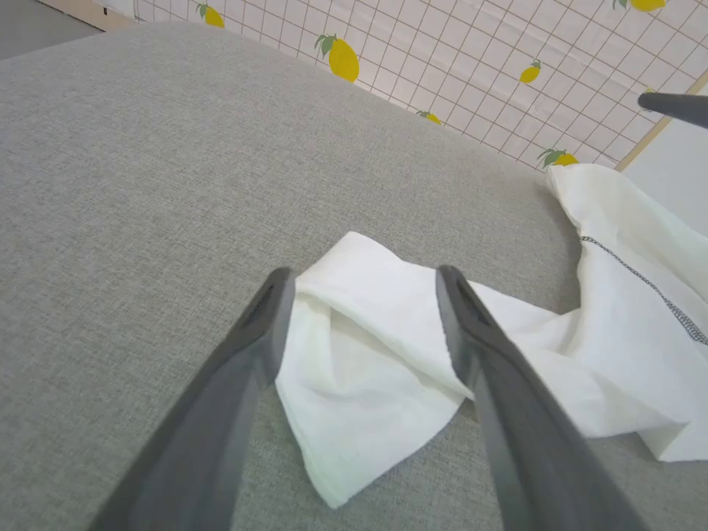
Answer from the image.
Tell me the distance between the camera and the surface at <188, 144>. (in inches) Somewhere near 8.6 inches.
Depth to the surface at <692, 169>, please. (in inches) Roughly 36.1 inches.
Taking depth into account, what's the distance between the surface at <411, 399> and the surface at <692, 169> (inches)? roughly 47.3 inches
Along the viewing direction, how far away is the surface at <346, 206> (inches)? 8.8 inches.
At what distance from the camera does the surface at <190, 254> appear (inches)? The depth is 6.7 inches.
